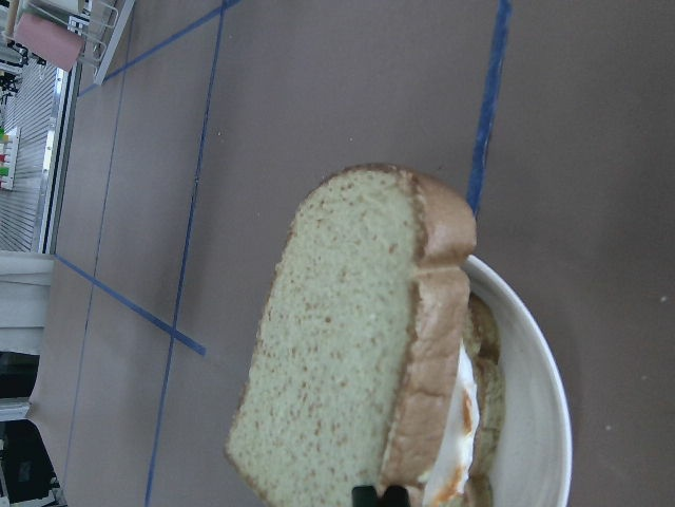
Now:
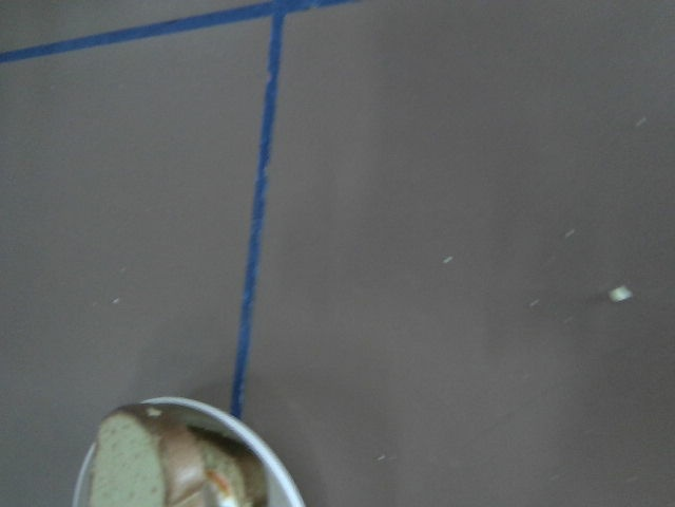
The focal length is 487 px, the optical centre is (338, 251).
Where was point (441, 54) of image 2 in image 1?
out of view
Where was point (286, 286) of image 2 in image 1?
[530, 117]
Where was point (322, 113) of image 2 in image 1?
out of view
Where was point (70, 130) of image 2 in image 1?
[312, 24]
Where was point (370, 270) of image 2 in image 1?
[651, 71]
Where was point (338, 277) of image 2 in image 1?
[602, 90]
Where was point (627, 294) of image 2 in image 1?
out of view
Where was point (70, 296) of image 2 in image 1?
[301, 176]
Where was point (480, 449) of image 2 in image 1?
out of view
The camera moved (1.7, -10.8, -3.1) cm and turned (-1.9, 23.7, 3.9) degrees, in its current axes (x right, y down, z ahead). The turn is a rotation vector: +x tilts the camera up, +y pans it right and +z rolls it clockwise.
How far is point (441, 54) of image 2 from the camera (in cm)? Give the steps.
Same point in image 1: out of view, so can't triangulate
Depth by eye ≈ 27.2 cm
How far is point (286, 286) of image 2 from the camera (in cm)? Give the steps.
Same point in image 1: (530, 117)
Lens distortion: small
With the camera's turn undone = (530, 117) rotated by (1.9, -23.7, -3.9) degrees = (311, 103)
Shift in y = 103 - 286 = -183 px
Pixels from centre = 103 - 251 = -148 px
Depth = (focal length * move down - pixels from centre * move ahead) / shift = (487 * (-10.8) - (-148) * (-3.1)) / (-183) = (-5259.6 - 458.8) / (-183) = -5718.4 / (-183) = 31.2 cm
